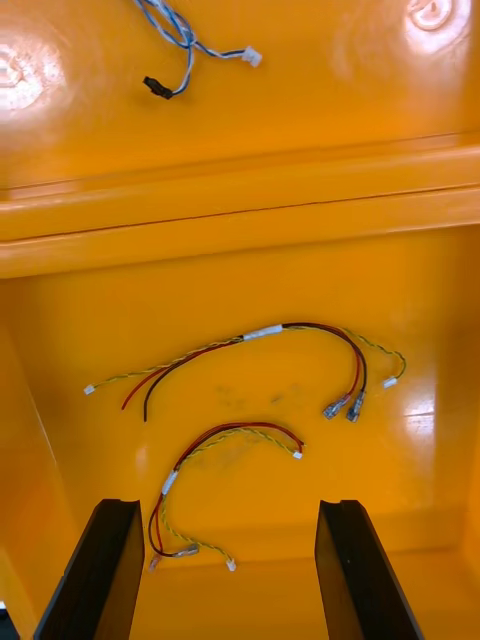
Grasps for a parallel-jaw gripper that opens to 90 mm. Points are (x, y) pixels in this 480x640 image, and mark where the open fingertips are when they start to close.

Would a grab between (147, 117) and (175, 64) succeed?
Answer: Yes

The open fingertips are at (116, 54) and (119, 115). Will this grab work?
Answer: No

